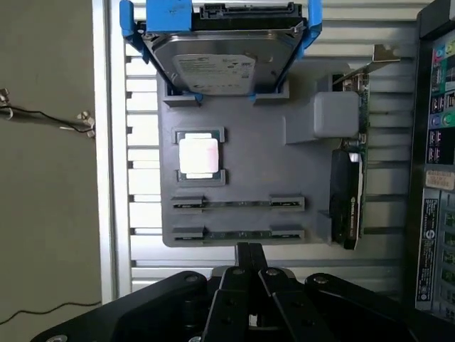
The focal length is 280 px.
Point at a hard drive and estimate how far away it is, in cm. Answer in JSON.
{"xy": [220, 68], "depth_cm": 21.8}
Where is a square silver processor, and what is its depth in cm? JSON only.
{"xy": [197, 155], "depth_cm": 30.4}
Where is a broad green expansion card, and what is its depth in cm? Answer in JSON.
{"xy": [348, 199], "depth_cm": 25.0}
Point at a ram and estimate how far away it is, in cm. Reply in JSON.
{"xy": [238, 204], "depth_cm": 31.8}
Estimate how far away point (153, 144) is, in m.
0.327
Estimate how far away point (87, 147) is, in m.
1.122
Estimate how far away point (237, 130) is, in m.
0.316
